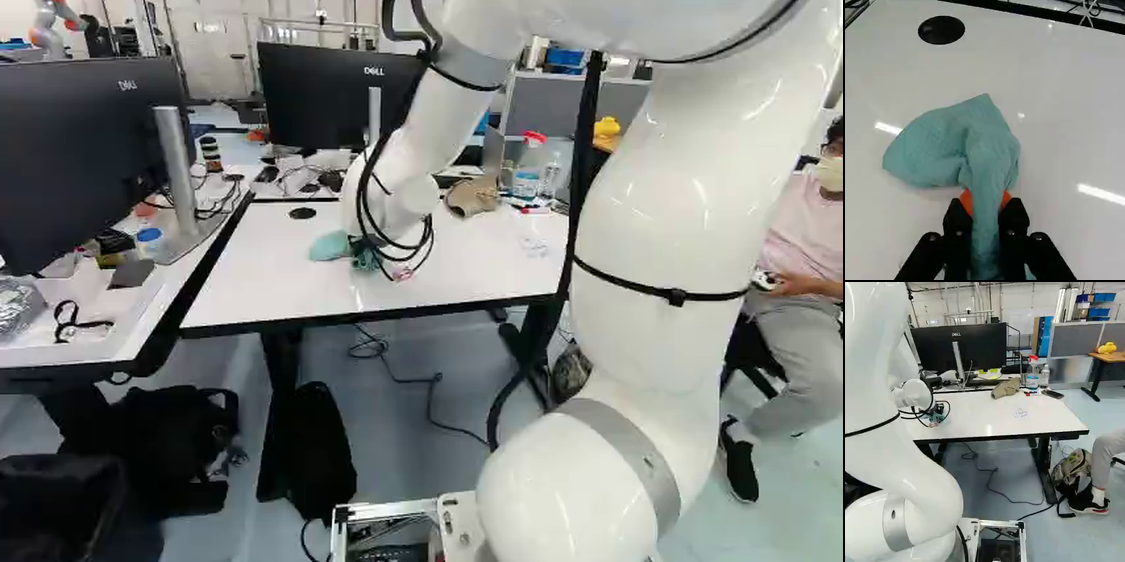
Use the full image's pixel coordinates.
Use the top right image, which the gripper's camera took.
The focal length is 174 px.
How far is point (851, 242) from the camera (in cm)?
18.8
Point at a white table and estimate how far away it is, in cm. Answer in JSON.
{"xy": [1108, 135], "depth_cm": 24.0}
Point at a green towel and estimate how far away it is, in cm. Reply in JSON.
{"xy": [992, 153], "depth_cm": 15.1}
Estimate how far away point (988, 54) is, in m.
0.303
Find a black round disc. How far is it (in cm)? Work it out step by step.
Pixel: (941, 29)
Edge pixels: (917, 30), (964, 30)
Size in the image = 964 - 917 = 47 px
Real size: about 9.0 cm
Distance from the camera = focal length * real size / size in the image = 174 * 9.0 / 47 = 33.3 cm
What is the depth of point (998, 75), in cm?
28.3
